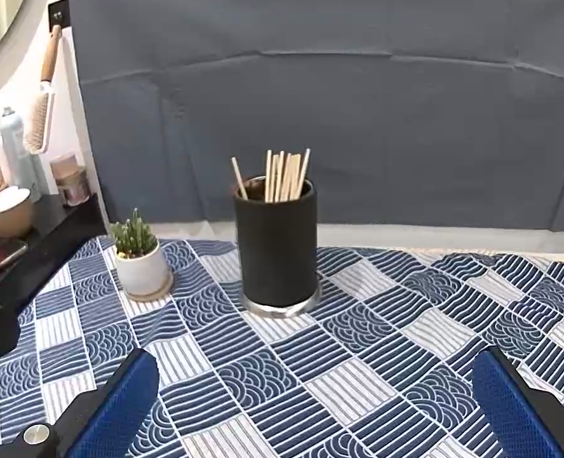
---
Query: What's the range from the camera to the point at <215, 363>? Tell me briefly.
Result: About 447 mm from the camera.
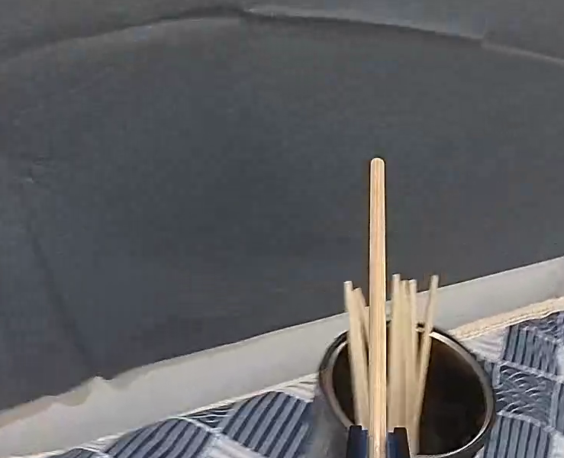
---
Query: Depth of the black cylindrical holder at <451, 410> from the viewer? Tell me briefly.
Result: That's 277 mm.
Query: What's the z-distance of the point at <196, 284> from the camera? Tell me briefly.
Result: 402 mm.
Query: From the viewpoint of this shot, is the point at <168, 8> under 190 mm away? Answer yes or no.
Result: no
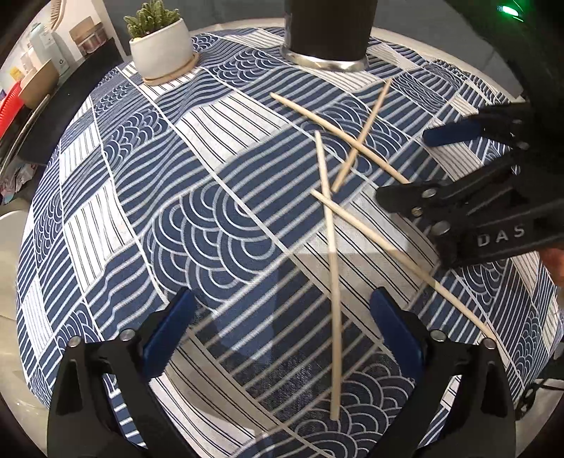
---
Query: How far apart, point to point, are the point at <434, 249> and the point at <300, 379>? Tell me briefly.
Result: Roughly 119 mm.
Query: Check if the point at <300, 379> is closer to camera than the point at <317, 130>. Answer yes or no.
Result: yes
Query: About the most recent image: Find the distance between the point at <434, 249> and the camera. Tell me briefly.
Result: Roughly 122 mm from the viewpoint.
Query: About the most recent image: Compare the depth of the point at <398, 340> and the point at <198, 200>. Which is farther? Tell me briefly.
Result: I think the point at <198, 200>.
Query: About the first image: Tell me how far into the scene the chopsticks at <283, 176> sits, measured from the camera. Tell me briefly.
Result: Roughly 533 mm.
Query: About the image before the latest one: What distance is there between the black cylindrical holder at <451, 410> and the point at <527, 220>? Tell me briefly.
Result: approx 363 mm
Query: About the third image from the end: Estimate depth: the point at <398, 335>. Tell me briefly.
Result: Maybe 468 mm.
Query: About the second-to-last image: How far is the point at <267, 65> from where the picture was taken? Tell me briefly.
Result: Roughly 317 mm.
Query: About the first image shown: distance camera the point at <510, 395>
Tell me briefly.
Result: Maybe 81 mm.
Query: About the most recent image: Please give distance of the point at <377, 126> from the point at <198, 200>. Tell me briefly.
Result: I'd say 157 mm.
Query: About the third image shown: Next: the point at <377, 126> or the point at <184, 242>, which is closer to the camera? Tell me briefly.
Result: The nearer one is the point at <184, 242>.
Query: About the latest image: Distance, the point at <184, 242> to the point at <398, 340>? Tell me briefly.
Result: Roughly 126 mm in a straight line.
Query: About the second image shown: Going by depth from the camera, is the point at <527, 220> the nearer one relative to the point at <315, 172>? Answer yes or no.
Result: no
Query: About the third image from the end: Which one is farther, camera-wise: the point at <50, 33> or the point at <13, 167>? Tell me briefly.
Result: The point at <13, 167> is the farther one.
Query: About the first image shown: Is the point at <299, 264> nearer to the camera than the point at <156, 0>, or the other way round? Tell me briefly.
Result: The point at <299, 264>, by the look of it.
